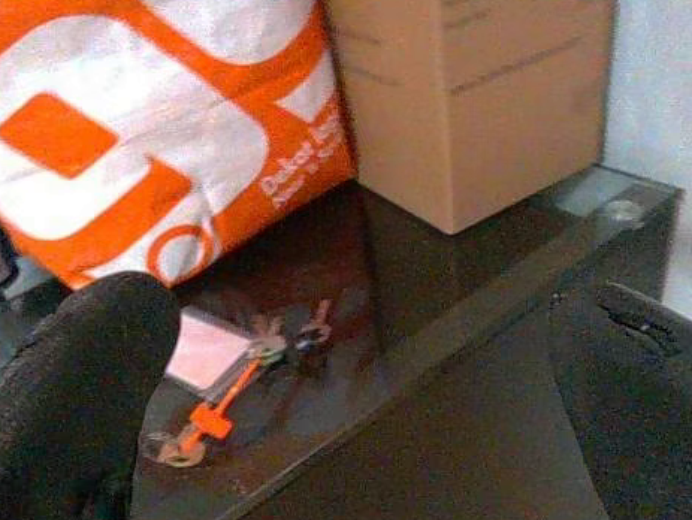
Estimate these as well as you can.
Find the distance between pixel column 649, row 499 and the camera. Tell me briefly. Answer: Approximately 7.4 cm.
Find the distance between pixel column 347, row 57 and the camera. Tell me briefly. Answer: Approximately 52.1 cm.
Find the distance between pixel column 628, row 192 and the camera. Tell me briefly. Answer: Approximately 52.2 cm.
